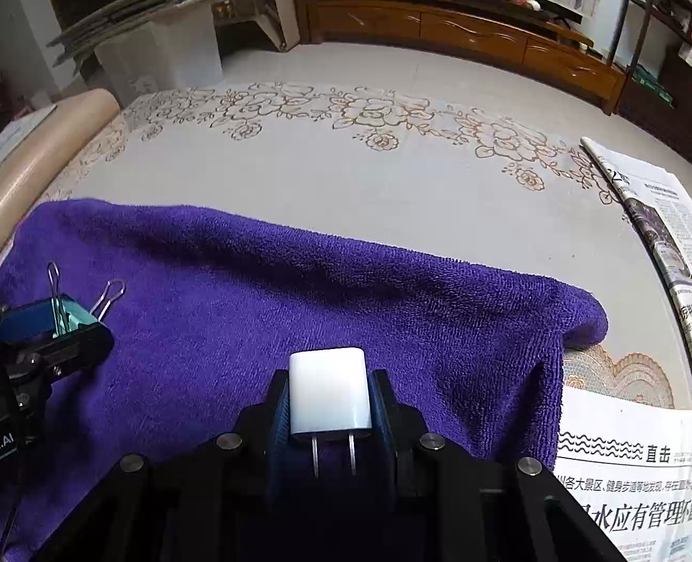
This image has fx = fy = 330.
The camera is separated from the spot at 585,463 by 0.103m.
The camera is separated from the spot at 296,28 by 1.419m.
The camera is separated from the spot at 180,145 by 0.237m.
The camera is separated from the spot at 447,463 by 0.064m.
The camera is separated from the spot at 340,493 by 0.102m.
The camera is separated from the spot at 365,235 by 0.175m.
